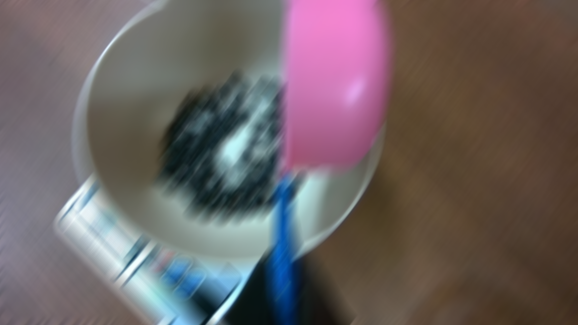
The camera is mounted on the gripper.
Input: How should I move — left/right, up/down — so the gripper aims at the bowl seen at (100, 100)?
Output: The planar move that aligns the end effector with the bowl seen at (100, 100) is 4.2 in to the left and 1.3 in up.
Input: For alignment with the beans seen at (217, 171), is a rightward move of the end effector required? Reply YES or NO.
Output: NO
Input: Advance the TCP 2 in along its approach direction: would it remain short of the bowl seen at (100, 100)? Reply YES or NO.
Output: YES
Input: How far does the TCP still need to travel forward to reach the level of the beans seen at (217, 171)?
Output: The forward distance from the fingertips along the approach axis to the beans seen at (217, 171) is 4.8 in.
